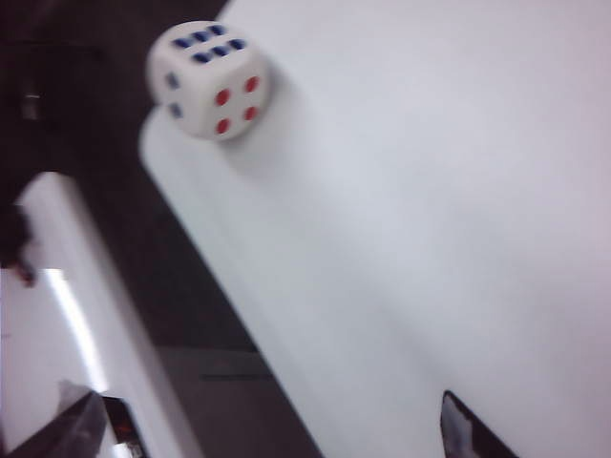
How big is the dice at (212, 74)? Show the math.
True span ≈ 10.1 cm
Edges: (171, 116), (247, 40)
Span in pixels = sqrt((247 - 171)^2 + (116 - 40)^2) = 107 px
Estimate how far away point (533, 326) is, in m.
0.30
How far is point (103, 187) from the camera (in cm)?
175.4
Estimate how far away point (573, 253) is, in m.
0.29
